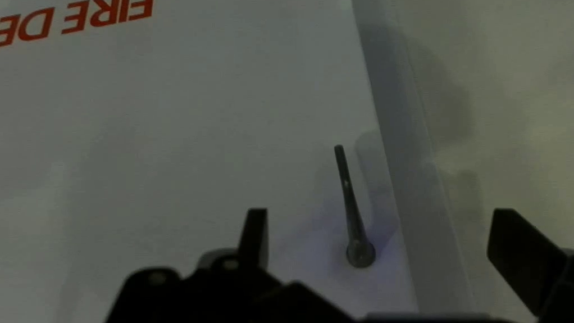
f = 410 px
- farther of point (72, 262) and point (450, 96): point (450, 96)
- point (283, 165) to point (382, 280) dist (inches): 3.5
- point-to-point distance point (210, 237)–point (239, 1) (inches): 7.3
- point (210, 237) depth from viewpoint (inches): 9.7
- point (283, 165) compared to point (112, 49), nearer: point (283, 165)
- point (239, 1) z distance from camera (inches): 12.7
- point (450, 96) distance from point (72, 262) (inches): 12.6
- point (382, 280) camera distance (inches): 8.5
